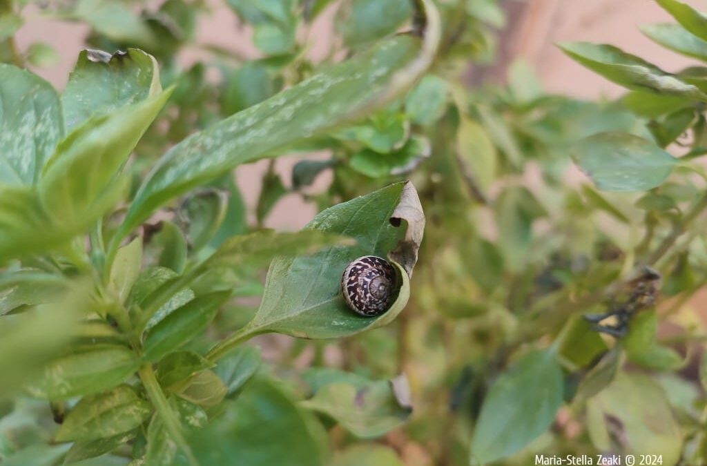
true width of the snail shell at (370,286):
1.3 cm.
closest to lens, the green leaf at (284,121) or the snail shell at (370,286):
The green leaf.
